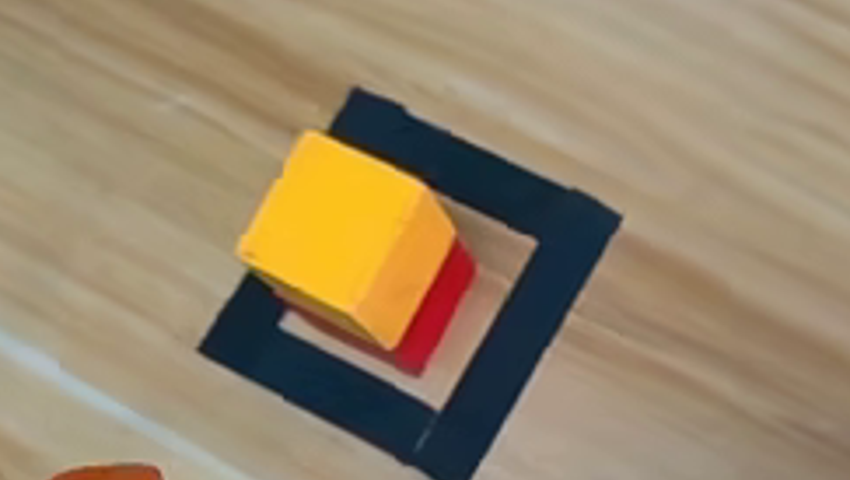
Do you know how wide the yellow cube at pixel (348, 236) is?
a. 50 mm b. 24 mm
a. 50 mm
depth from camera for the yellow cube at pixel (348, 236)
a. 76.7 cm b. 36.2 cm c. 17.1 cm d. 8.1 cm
b. 36.2 cm
